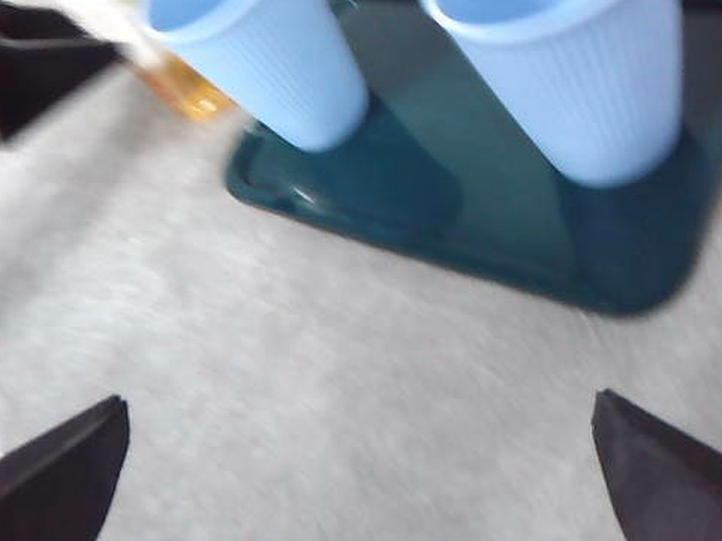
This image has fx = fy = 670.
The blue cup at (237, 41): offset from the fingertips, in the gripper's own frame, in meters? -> In the end effector's own frame, reaching the blue cup at (237, 41) takes a move of 0.057 meters to the left, 0.050 meters up and 0.219 meters forward.
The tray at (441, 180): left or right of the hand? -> Right for the tray at (441, 180).
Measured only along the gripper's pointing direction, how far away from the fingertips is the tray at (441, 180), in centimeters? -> Still 22.3 centimeters.
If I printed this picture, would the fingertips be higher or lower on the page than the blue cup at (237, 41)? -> The fingertips are lower in the picture.
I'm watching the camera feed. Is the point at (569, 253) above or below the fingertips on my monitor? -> The point at (569, 253) appears above the fingertips in the image.
